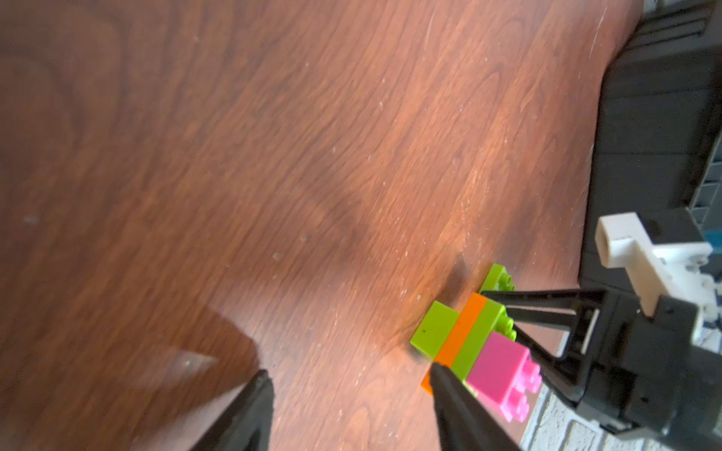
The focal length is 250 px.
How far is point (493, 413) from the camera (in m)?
0.329
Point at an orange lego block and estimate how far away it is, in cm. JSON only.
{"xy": [477, 301], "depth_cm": 16.0}
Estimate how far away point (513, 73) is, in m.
0.174
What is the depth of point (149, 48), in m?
0.063
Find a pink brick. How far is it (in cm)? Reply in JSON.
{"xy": [505, 371], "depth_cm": 13.8}
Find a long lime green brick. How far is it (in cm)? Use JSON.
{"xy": [440, 320], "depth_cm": 16.3}
